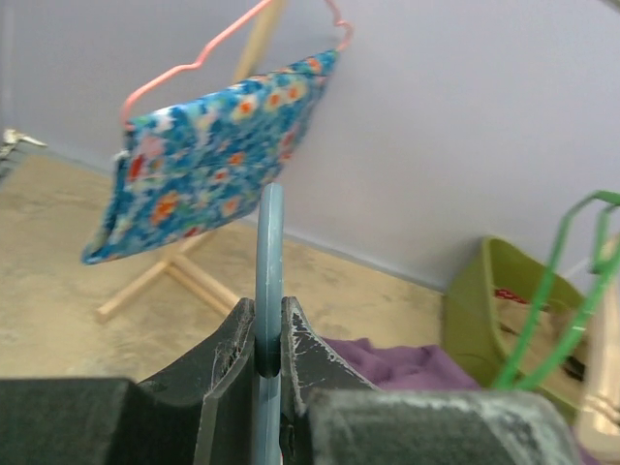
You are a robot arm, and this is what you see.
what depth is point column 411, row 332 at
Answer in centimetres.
It's 81.8 cm away.
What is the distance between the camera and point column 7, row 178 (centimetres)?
I'd estimate 62.0 cm.
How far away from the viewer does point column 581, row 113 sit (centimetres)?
I'd say 71.5 cm.
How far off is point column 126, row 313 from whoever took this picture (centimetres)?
I'd say 56.1 cm.
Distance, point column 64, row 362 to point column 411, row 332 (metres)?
Somewhere around 0.597 m.
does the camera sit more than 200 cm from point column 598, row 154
No.
